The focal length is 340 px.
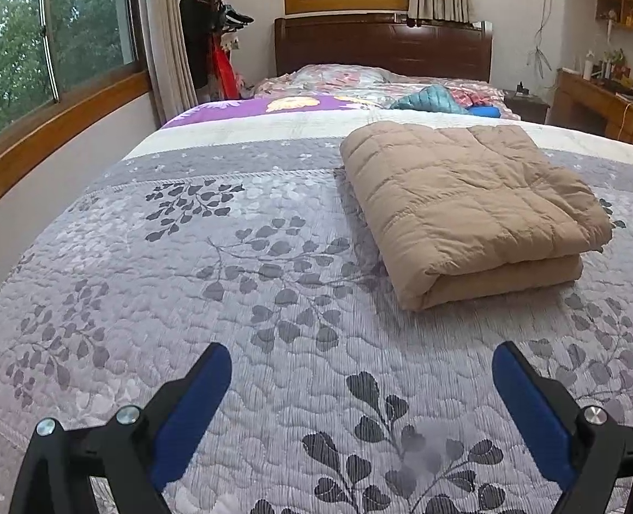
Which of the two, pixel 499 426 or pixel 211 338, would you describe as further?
pixel 211 338

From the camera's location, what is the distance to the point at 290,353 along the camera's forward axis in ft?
0.898

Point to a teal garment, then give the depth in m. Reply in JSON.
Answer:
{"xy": [425, 97], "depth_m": 1.336}

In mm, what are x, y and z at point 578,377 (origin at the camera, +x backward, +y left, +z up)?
(-209, -219, -105)

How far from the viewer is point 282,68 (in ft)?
7.962

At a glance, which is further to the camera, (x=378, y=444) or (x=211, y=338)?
(x=211, y=338)

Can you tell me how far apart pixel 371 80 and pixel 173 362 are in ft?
7.411

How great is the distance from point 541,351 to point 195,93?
2.196m

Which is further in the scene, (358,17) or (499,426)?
(358,17)

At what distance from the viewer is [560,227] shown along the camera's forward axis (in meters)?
0.237

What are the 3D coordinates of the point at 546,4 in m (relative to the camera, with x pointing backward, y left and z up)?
(-1.696, -1.817, 2.164)

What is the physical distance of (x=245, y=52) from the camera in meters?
2.376

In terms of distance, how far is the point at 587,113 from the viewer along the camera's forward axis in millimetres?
1744

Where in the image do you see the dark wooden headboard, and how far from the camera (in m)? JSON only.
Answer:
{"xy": [382, 44], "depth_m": 2.218}

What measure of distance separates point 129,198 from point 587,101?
2.819m

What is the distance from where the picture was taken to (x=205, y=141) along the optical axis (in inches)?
27.35

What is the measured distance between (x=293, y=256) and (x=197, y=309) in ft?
0.385

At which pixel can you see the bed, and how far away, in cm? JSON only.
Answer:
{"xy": [88, 281], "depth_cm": 37.2}

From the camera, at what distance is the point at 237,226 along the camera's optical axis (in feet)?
1.380

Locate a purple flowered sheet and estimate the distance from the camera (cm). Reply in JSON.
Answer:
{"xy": [272, 105], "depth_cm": 108.7}

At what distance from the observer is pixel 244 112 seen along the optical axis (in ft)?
3.479
